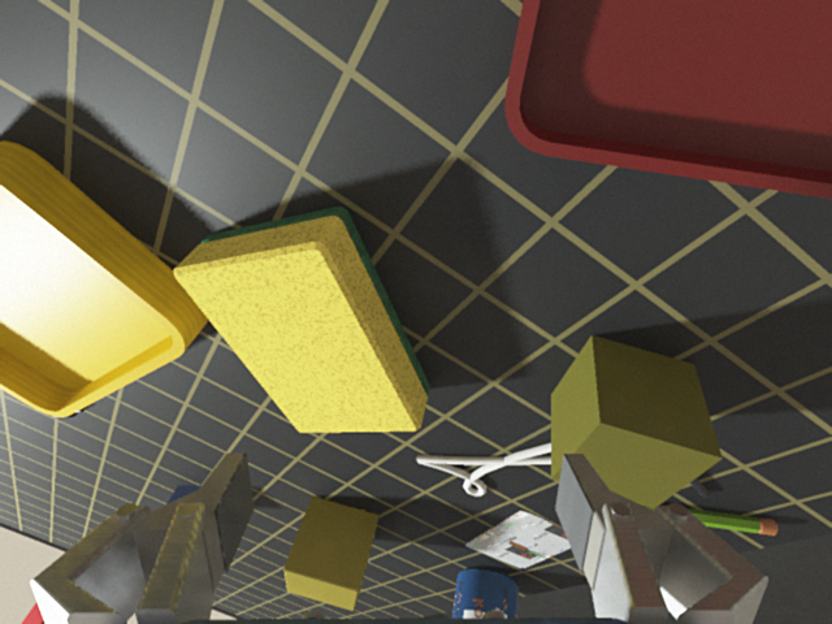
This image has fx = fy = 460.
What's the move from fingertips to the cube near column 633, row 420, per gripper axis? Use cm. A rough figure will do. Count right and up and forward as positive.
(8, 1, 2)
Along the gripper's forward direction, how far do the fingertips have left to the pencil? Use cm. A rough figure will do.
8
Distance of the tray near column 70, row 302 from the gripper fingertips? Use cm. A rough figure will do.
23
To get the tool pointing straight at the cube near column 330, row 553, which way do I go and by how much? Use cm. A rough figure will do. Use signs: + is right and up.
(-6, -18)
What up/down adjustment of the end effector, in its own frame, centers it on the card? Use cm. A rough figure will do. Positive means up.
-17
Compute the distance along the gripper's forward axis from the finger tips to the cube near column 330, row 553. Use cm. A rough figure will do.
14
